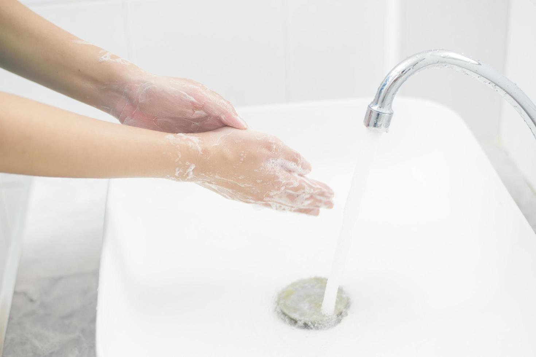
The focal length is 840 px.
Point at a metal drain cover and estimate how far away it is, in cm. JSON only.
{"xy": [310, 304], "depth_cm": 77.5}
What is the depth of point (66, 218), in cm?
98.1
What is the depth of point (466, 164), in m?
0.863
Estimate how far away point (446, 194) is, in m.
0.884
